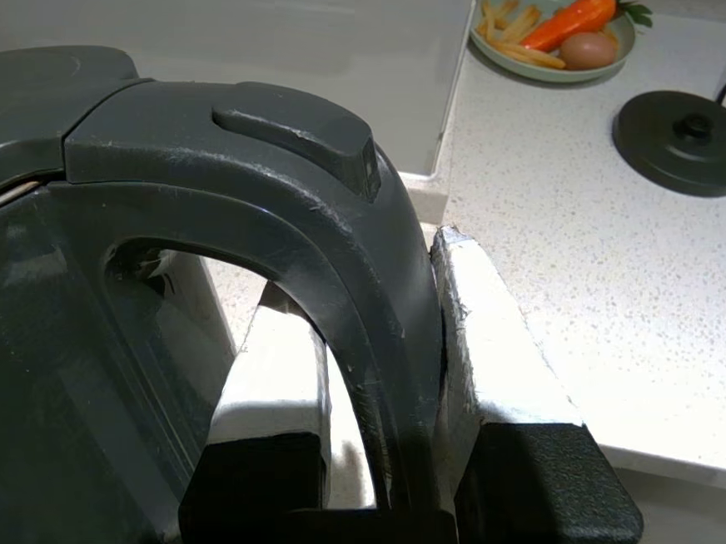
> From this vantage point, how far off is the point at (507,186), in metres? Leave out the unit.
0.533
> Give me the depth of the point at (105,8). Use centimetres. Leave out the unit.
37.5
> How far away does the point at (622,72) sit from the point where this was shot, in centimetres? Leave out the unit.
64.9
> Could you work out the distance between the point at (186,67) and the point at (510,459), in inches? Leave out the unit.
16.3
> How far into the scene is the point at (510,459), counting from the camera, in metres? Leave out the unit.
0.069
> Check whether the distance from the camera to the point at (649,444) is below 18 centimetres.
No.
